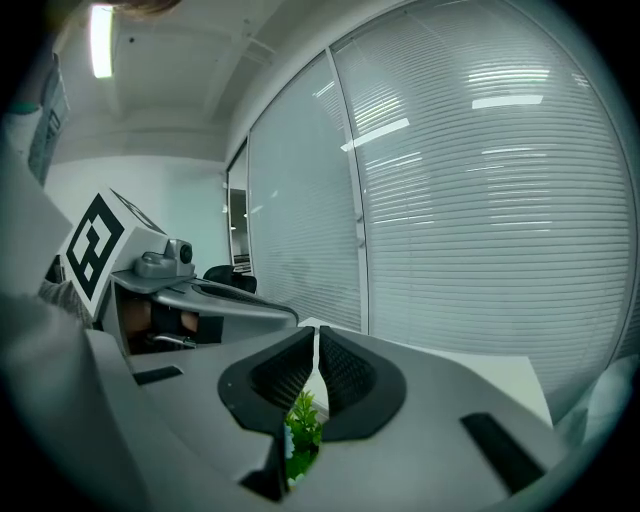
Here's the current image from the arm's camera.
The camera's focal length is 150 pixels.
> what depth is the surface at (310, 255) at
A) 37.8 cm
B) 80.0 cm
B
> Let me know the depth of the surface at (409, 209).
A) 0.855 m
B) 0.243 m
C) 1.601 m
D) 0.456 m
D
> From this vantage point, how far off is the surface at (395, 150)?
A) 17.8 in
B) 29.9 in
A
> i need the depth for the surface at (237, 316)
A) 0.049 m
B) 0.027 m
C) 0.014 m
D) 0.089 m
D
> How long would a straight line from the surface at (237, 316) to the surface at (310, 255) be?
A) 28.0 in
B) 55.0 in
A
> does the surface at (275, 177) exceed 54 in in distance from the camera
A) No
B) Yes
A
